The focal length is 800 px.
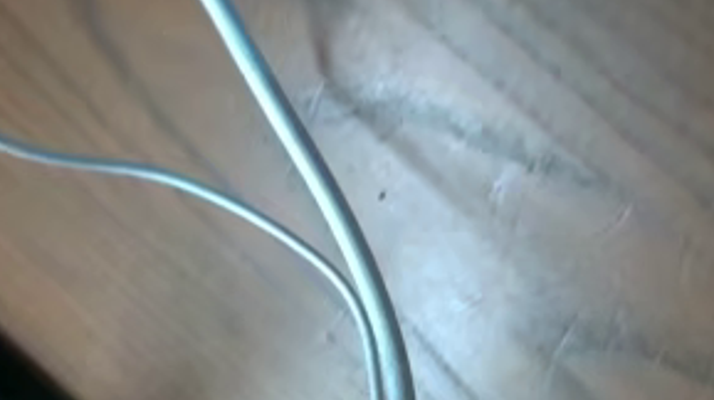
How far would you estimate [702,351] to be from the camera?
0.653ft

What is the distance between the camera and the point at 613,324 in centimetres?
20.7

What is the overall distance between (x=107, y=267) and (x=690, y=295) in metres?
0.193

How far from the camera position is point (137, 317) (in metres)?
0.288

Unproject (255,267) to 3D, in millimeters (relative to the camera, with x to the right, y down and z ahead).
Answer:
(-32, 22, 256)

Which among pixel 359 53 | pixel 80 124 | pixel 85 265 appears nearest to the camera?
pixel 359 53

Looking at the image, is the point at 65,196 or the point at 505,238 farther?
the point at 65,196

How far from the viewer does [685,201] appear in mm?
189

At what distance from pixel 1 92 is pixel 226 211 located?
96mm

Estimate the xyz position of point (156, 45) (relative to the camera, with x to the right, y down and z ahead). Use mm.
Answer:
(-60, -47, 246)

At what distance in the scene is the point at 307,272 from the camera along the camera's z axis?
9.74 inches

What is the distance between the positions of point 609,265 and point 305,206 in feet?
0.293

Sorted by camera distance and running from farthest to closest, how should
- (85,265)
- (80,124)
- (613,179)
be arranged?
(85,265) → (80,124) → (613,179)

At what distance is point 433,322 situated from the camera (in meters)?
0.232

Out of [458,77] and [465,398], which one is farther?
[465,398]

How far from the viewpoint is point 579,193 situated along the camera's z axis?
201mm

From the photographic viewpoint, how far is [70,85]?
0.267 m

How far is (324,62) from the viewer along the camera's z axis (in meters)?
0.222

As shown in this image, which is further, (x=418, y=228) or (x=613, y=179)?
(x=418, y=228)

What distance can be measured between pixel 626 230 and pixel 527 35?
0.179 ft

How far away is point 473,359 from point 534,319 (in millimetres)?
24

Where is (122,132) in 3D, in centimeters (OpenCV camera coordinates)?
(-7.6, -2.2, 26.3)

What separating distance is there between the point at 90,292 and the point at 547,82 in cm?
18.4
